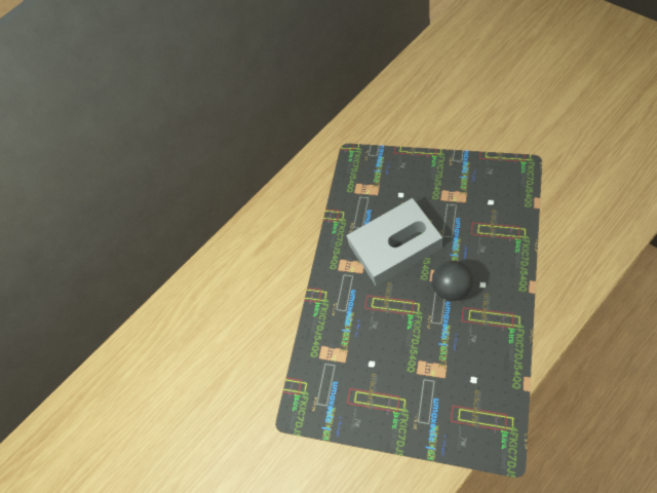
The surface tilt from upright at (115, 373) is 90 degrees.
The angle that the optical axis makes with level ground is 61 degrees.
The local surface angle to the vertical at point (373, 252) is 90 degrees.
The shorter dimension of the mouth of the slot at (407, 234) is 2.7 centimetres.
